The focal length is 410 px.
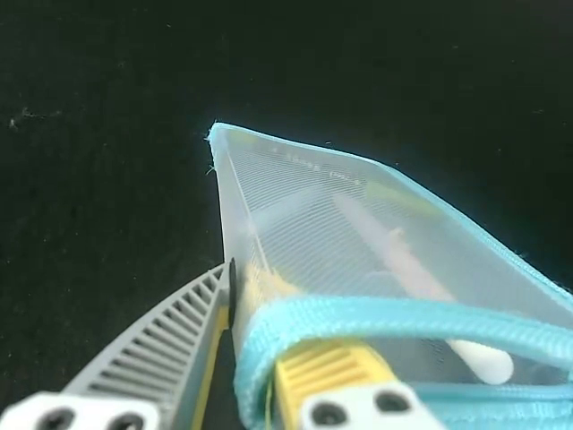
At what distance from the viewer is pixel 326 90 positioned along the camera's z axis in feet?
1.117

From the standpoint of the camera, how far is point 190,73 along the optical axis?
0.336 m

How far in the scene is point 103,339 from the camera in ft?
0.827

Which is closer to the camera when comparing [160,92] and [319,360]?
[319,360]

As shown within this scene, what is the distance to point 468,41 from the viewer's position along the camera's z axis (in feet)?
1.226

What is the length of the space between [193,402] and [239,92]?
28.0 centimetres

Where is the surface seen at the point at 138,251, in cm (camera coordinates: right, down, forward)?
(-9.3, 2.8, 27.5)

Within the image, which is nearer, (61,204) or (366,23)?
(61,204)

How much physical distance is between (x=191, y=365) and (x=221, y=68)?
0.295 m

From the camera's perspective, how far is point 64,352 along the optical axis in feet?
0.812

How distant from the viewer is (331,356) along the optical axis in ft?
0.291

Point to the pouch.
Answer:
(358, 233)

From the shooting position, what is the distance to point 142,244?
0.910 feet

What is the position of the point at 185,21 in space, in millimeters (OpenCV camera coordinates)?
(-79, -165, 358)

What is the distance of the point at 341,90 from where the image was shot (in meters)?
0.342

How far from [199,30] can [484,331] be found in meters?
0.335

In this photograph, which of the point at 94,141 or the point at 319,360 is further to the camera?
the point at 94,141

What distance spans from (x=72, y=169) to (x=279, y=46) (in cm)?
19.7
